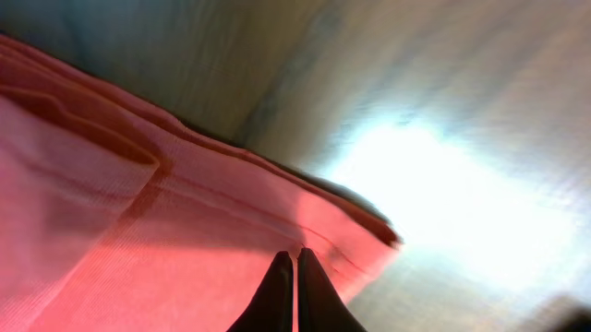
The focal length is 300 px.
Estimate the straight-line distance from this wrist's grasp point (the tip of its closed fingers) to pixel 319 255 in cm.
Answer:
1.5

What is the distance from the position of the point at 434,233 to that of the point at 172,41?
0.339ft

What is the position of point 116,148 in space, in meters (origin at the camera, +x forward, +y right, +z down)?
(0.086, -0.051, -0.005)

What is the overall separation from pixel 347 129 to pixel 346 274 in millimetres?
55

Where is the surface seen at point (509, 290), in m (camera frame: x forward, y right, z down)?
(0.122, 0.089, 0.052)

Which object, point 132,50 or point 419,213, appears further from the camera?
point 419,213

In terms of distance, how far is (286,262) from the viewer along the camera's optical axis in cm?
8.6

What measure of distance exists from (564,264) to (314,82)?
0.12 m

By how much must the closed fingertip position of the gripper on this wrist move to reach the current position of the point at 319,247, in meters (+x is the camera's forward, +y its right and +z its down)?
(0.010, 0.010, -0.006)

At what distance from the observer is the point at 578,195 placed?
0.10m

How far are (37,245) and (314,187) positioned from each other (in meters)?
0.09

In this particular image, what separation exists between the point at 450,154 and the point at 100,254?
120mm

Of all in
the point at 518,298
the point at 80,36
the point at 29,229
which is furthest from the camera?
the point at 518,298

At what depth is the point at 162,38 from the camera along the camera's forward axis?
75 millimetres

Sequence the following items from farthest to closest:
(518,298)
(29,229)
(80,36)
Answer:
(518,298), (29,229), (80,36)

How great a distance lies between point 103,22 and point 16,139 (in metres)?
0.04

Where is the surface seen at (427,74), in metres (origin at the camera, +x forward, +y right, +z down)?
(0.082, 0.037, -0.025)

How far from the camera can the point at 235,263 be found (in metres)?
0.11

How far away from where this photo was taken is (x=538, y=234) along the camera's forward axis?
10.9cm

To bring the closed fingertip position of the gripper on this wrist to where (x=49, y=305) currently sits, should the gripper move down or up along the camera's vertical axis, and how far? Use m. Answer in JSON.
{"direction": "down", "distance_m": 0.018}

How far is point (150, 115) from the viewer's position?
83mm

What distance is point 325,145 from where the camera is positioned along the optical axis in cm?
9.0

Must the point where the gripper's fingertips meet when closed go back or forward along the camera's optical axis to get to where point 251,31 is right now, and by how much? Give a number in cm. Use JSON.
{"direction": "back", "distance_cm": 1.9}

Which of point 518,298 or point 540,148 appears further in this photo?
point 518,298

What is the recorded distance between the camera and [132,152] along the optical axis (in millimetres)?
86

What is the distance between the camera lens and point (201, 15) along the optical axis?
73 mm

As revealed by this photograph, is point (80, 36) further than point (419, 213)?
No
